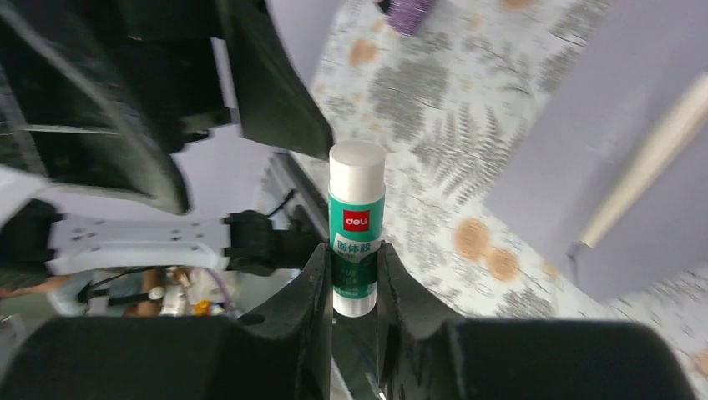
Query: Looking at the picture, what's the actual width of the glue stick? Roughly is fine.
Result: 2 cm
